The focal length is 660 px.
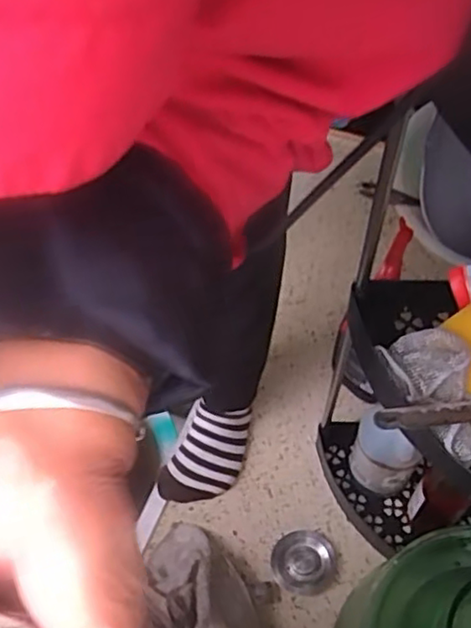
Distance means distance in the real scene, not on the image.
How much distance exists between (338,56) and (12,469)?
0.173 m

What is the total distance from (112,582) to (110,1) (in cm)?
16.2

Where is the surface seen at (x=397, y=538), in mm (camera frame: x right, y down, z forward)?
(211, 291, 799)

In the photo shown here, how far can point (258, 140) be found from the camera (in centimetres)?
29.6

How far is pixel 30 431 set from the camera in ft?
0.731

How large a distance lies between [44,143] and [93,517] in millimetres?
126

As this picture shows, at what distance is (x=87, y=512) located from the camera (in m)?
0.213

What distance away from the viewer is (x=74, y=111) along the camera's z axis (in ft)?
0.434

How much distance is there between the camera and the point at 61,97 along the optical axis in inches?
5.12

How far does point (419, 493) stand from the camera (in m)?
0.769

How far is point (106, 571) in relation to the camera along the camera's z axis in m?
0.207

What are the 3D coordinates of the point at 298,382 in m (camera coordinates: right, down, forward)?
(0.093, 0.104, 0.943)

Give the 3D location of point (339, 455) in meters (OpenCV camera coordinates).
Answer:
(0.142, 0.195, 0.870)

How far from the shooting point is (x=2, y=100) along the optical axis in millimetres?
128

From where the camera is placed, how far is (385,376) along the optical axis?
22.88 inches
